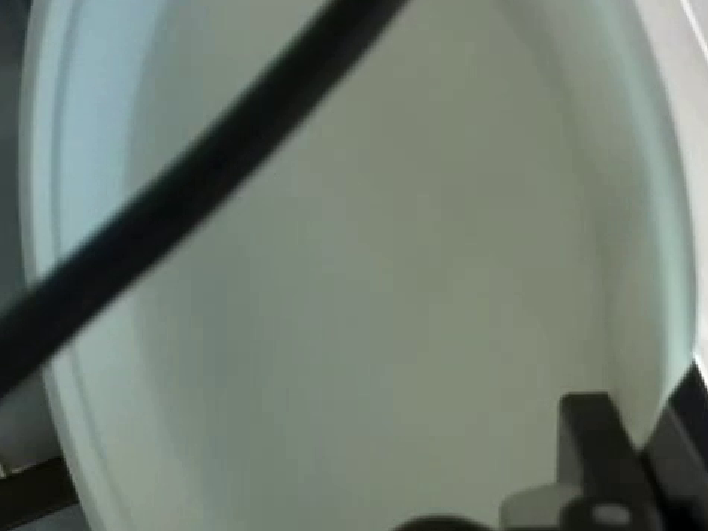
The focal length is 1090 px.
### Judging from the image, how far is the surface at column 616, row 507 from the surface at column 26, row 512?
49.4 centimetres

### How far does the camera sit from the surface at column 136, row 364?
25.7 centimetres

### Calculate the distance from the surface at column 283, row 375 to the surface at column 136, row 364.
4.2 centimetres

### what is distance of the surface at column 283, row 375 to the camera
23.4 centimetres

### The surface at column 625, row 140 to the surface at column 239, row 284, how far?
10.6 centimetres

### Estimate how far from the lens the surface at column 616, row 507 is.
12.5 centimetres

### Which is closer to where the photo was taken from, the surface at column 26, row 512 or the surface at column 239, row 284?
the surface at column 239, row 284

